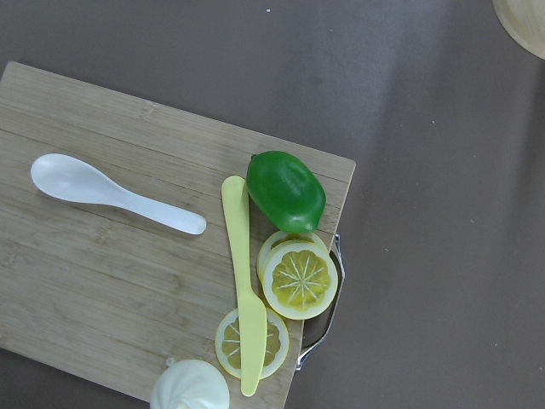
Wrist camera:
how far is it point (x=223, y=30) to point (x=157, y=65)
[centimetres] 6.9
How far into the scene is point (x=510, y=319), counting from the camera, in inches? 12.8
